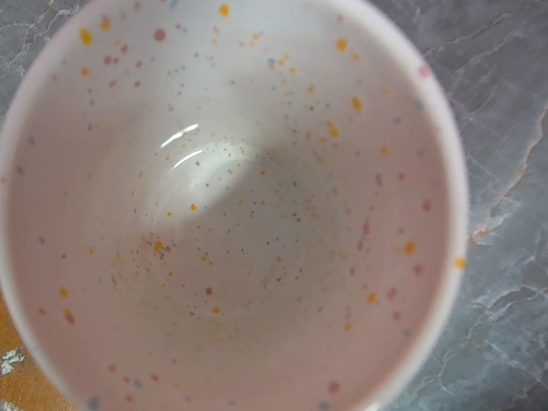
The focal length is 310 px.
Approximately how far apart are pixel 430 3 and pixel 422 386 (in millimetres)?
186

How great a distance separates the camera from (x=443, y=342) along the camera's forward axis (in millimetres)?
177

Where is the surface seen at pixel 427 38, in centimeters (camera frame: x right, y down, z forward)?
(7.6, -7.9, 18.1)

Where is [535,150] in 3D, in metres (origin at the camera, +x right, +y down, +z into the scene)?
(0.128, -0.025, 0.186)

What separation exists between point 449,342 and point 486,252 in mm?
48

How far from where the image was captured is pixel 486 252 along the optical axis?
0.596 ft

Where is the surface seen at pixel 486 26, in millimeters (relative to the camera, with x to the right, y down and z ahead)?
(104, -84, 185)

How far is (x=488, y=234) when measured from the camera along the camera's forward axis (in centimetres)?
18.2

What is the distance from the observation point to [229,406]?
0.061 meters

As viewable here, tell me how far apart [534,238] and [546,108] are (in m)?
0.061

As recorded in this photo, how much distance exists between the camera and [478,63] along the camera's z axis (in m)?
0.184

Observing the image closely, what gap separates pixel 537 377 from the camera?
0.183m

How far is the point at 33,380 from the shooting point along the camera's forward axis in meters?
0.136

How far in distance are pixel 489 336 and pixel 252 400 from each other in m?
0.165

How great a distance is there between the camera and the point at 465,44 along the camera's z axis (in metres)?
0.183

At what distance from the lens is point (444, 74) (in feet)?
0.597

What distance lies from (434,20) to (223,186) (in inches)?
5.53
